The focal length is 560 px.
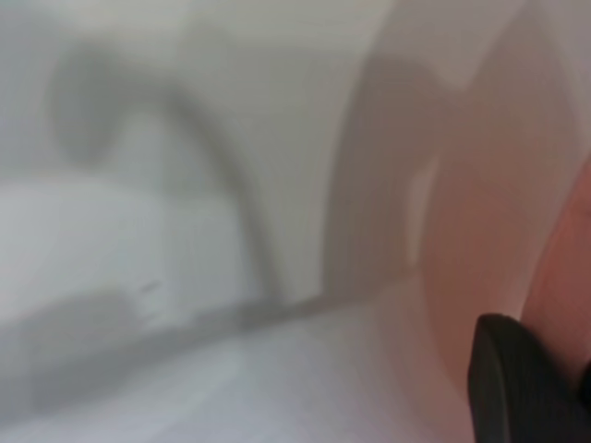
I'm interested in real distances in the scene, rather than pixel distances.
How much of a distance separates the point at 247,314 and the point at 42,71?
0.195ft

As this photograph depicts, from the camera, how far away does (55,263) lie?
0.09 m

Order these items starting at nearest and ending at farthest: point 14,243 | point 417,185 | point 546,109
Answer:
point 14,243 < point 417,185 < point 546,109

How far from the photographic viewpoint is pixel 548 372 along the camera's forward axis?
10.0 cm

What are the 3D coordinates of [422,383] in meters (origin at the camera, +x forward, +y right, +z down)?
(0.160, 0.034, 0.044)

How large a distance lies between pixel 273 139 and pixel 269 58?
0.053ft

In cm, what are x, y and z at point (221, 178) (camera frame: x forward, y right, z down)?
(11.1, -1.6, -1.0)

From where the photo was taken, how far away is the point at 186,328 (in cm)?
11.0

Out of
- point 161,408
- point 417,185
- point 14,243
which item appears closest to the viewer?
point 14,243

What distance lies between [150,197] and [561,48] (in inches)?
5.97

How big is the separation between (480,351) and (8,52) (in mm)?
107

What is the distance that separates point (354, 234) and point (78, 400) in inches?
2.72

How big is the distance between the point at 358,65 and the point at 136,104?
0.182 ft

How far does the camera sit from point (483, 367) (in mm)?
123

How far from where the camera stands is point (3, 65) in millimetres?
83

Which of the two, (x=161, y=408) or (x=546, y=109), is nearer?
(x=161, y=408)

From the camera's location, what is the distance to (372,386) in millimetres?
146

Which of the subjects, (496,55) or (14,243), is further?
(496,55)

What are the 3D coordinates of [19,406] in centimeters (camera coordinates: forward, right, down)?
(9.3, -4.6, 2.9)

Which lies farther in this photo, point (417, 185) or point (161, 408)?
point (417, 185)

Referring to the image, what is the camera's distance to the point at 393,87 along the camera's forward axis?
0.456 feet

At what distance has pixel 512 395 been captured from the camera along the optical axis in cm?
9.6

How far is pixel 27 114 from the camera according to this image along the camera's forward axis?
0.284ft
